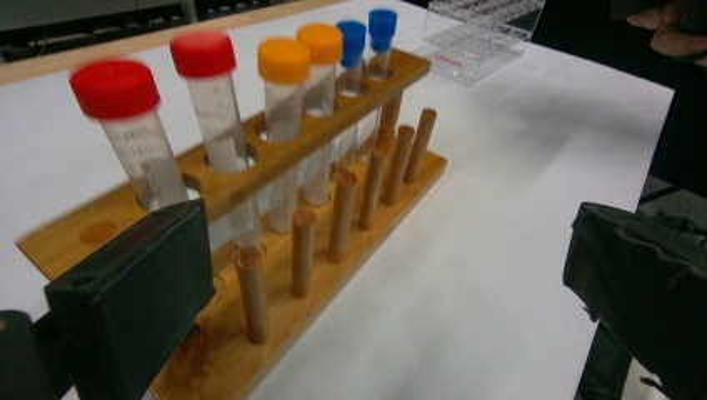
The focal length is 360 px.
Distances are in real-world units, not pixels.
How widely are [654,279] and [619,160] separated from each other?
0.341m

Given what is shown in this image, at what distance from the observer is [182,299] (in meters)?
0.073

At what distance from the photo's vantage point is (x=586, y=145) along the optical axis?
0.353 metres

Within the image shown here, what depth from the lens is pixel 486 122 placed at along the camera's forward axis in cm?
36.8

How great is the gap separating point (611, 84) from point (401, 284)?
1.461ft

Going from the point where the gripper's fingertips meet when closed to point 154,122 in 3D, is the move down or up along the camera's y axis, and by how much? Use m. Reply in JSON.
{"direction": "up", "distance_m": 0.032}

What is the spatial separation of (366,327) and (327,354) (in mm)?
25

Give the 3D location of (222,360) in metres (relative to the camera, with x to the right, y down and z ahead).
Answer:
(-0.058, 0.071, 0.160)

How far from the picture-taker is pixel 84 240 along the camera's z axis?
0.117 metres

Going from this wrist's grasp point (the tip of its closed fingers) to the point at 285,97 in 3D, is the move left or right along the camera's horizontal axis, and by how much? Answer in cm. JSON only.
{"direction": "left", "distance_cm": 3.7}

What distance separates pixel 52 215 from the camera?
229 mm

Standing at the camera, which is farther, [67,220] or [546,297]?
[546,297]

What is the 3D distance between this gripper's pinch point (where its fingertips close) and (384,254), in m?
0.123

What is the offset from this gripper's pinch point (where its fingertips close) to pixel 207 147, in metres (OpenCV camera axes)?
(-0.067, -0.028, 0.029)

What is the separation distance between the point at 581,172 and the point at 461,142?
108mm

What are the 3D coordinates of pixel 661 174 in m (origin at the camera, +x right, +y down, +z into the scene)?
(1.016, -0.088, 1.186)

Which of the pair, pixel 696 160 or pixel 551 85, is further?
pixel 696 160

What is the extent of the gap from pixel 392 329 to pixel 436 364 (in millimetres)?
28

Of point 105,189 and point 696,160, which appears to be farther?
point 696,160

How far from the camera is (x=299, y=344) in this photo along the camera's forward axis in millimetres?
185

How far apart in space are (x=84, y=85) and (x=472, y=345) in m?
0.200

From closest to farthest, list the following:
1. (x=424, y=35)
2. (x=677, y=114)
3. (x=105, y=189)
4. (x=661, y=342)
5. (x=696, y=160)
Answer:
1. (x=661, y=342)
2. (x=105, y=189)
3. (x=424, y=35)
4. (x=677, y=114)
5. (x=696, y=160)

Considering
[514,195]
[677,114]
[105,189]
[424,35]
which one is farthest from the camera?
[677,114]

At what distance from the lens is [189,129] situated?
312 mm

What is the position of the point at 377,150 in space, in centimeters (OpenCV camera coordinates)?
(1.3, -2.6, 19.0)

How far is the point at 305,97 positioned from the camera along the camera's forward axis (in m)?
0.176

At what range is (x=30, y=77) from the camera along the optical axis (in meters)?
0.381
